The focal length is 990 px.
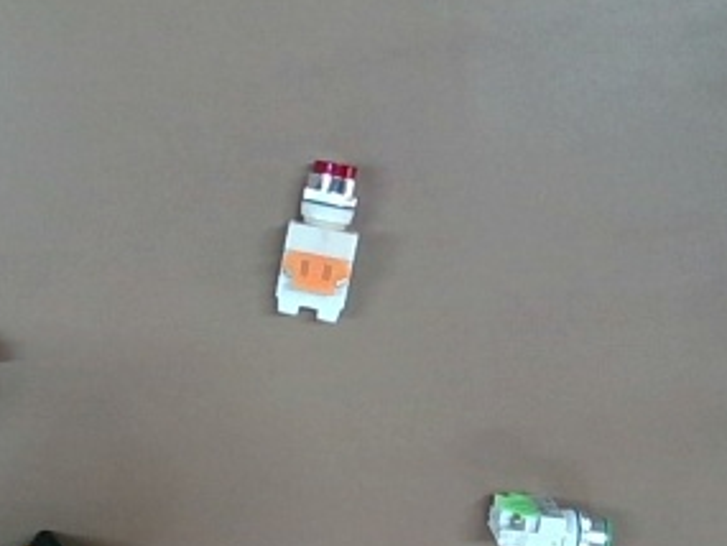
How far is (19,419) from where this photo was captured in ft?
1.81

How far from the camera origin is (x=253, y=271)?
1.788 feet

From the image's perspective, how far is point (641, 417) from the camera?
562mm

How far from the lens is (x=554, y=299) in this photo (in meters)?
0.55

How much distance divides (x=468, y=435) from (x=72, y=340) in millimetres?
229

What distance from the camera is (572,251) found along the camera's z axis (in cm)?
54.9

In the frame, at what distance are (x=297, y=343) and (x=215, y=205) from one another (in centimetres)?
8.8

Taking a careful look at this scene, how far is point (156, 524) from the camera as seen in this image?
561mm

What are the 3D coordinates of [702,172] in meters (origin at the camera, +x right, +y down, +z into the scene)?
(0.182, -0.053, 0.546)

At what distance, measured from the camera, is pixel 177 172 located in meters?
0.54

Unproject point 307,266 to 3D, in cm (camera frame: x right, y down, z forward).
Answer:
(-3.0, -0.3, 52.0)

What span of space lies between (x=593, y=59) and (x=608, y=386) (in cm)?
17.8

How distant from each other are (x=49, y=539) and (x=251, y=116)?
0.27 metres

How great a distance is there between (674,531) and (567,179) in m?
0.21

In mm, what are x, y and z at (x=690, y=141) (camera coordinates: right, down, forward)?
(174, -69, 544)

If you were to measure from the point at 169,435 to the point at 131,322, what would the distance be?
68mm

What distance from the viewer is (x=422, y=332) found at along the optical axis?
1.811ft

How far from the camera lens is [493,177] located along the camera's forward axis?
21.38 inches
